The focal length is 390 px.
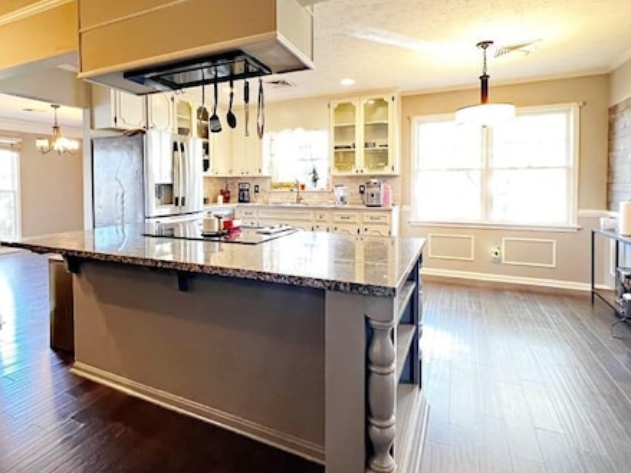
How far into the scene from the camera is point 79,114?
5.90 meters

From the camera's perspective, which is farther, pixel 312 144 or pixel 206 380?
pixel 312 144

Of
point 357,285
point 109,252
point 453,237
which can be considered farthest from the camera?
point 453,237

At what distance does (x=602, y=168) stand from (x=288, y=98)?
12.5 feet

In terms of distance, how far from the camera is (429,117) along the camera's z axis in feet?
16.7

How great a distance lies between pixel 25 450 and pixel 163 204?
2.68 m

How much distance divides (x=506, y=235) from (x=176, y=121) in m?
4.23

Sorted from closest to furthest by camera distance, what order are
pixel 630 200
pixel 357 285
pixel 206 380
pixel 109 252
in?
pixel 357 285 → pixel 109 252 → pixel 206 380 → pixel 630 200

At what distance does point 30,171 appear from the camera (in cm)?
656

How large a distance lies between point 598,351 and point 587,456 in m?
1.42

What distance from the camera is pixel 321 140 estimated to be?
17.9 feet

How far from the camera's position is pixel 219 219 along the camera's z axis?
2428 millimetres

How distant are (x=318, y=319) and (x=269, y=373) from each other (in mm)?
394

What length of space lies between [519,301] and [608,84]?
2584 mm

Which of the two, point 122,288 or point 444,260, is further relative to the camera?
point 444,260

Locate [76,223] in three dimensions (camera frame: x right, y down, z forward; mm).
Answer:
(-5035, -279, 7564)

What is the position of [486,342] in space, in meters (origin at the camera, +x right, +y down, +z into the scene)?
(1.28, 0.79, 3.27)

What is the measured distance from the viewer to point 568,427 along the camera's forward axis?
89.3 inches

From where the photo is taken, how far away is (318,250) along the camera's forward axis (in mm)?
1892

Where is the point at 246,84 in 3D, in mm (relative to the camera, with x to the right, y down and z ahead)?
(-400, -873, 2086)

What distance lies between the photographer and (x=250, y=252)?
1.83 meters

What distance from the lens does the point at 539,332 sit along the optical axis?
353 cm

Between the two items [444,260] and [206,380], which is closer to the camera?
[206,380]
